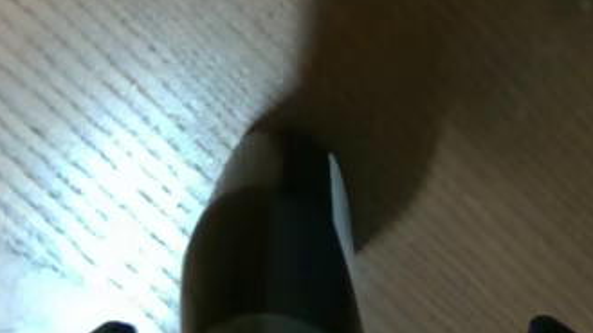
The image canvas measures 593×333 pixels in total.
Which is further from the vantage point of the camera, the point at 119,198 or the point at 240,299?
the point at 119,198

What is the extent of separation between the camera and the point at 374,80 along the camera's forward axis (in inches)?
6.37

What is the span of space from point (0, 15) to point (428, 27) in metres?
0.116

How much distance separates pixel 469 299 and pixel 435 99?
0.214 ft

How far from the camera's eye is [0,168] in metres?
0.173

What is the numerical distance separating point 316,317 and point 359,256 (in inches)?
3.67

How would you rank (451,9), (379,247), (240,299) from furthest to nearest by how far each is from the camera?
(379,247) > (451,9) > (240,299)

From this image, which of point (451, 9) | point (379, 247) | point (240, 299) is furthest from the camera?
point (379, 247)

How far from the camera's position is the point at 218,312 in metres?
0.089

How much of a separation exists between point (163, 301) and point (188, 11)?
3.51 inches

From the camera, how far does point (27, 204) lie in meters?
0.176

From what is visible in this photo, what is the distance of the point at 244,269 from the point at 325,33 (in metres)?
0.084

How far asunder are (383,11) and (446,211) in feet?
0.203

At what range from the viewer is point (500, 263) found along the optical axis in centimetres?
17.9

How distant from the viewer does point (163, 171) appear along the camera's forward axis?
0.172 m

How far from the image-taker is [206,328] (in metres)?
0.088

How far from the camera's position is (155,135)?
6.64 inches

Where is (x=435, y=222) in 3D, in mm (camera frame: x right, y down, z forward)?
(42, 17, 175)

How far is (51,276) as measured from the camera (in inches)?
7.23

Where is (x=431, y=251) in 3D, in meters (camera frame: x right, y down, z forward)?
(0.041, 0.026, 0.178)

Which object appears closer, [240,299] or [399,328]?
[240,299]

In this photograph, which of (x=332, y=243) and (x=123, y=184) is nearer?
(x=332, y=243)

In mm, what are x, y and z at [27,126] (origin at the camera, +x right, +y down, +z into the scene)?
(-76, -11, 169)
